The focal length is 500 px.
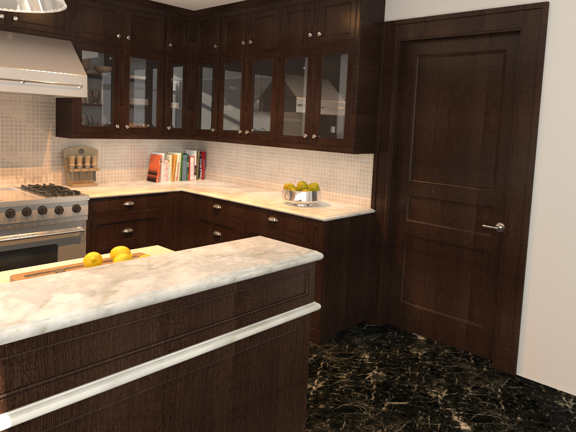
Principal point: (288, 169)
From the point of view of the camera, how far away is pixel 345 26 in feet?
12.0

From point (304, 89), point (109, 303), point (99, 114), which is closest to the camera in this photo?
point (109, 303)

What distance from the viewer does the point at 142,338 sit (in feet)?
4.20

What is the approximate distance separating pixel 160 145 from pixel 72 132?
1076mm

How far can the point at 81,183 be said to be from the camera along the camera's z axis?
4384 mm

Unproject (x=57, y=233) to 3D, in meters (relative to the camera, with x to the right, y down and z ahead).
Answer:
(-1.73, 0.48, 3.72)

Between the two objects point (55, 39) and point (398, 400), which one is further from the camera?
point (55, 39)

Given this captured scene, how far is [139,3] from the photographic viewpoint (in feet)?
14.5

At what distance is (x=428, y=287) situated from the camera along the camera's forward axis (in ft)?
12.1

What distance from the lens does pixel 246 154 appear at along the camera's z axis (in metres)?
4.86

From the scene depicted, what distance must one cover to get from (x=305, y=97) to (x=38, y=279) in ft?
9.35

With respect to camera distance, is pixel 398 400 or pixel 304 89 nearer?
pixel 398 400

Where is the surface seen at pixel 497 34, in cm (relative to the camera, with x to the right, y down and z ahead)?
(138, -88, 326)

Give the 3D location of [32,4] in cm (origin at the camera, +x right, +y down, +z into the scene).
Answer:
(-69, -45, 134)

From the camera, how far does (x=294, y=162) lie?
14.5 feet

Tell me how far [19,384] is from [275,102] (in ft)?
10.8

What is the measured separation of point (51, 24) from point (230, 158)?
6.52 ft

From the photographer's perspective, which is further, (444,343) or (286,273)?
(444,343)

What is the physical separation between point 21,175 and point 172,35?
1.82 meters

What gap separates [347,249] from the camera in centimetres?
367

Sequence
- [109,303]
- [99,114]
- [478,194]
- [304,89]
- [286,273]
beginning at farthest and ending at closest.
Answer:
[99,114], [304,89], [478,194], [286,273], [109,303]

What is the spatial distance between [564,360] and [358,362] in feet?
4.06

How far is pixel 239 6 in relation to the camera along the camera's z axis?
14.4 ft
